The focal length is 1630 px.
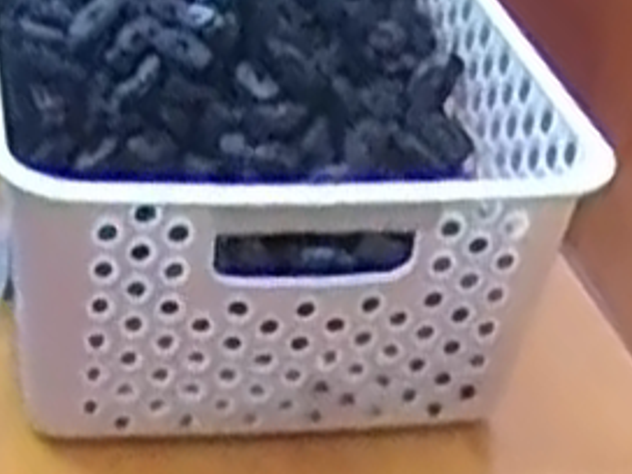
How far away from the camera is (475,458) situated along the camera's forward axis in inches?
23.38

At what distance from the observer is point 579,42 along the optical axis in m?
1.728

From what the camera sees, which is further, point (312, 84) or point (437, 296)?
point (312, 84)

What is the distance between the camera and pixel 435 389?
0.574 metres

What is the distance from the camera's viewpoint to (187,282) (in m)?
0.512

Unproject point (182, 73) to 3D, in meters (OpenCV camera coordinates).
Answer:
(-0.050, -0.061, 0.603)

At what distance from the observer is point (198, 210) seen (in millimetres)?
497

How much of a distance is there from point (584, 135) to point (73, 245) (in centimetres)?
17.8

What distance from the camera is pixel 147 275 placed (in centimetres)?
50.8

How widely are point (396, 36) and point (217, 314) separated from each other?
18.0cm

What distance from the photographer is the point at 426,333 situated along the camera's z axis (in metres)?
0.549

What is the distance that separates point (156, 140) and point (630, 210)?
93.4 centimetres

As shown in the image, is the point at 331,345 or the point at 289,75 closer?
the point at 331,345

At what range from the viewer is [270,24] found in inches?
24.12

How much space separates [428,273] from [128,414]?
0.360ft

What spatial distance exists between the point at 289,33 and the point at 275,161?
0.181 feet

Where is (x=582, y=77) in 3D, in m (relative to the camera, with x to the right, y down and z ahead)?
(0.281, -0.169, 1.751)

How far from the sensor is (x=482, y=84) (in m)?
0.639

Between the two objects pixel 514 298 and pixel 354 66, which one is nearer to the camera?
pixel 514 298

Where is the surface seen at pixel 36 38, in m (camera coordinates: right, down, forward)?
(-0.107, -0.076, 0.618)

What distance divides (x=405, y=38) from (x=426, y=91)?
0.033 meters
